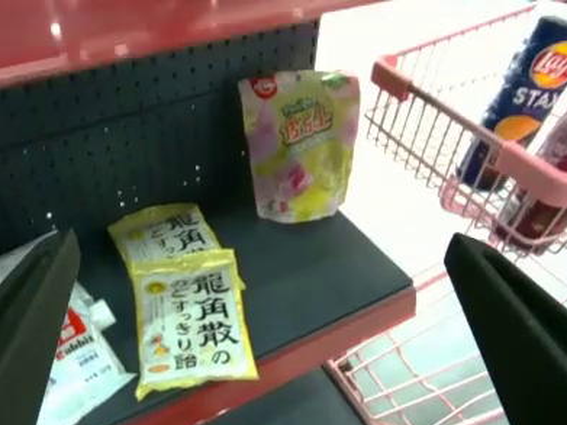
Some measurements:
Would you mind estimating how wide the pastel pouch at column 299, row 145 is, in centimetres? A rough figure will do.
15 cm or so.
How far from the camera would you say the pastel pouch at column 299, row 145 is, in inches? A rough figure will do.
It's roughly 25 in from the lens.
